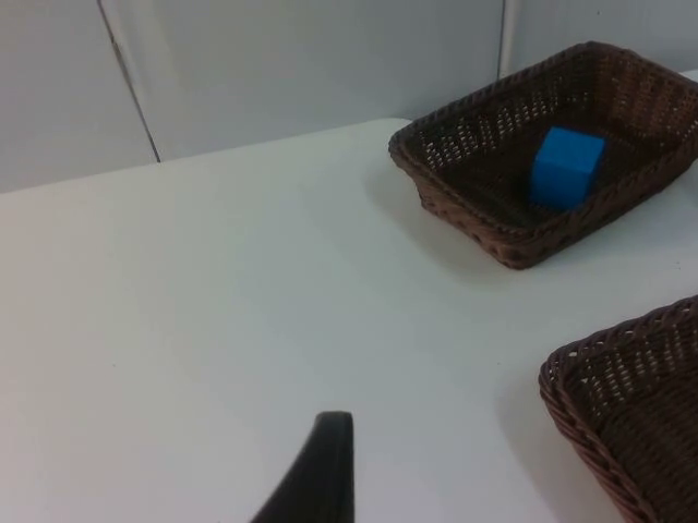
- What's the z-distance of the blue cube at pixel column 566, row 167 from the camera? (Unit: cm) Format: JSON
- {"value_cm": 58.3}
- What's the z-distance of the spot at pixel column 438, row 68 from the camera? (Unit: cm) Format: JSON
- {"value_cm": 74.4}
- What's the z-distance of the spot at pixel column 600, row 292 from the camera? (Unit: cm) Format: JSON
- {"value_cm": 57.2}
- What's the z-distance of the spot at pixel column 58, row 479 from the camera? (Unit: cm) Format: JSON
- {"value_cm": 49.3}
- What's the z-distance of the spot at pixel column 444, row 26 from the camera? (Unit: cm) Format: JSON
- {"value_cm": 71.0}
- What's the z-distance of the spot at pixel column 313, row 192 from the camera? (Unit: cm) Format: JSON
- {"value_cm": 69.8}
